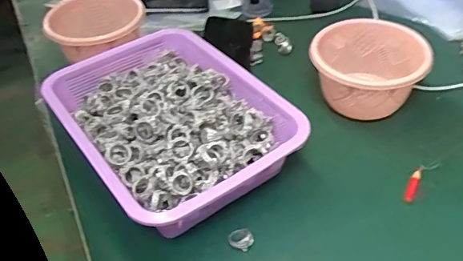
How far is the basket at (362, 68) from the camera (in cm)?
62.4
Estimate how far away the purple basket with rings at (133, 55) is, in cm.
57.5
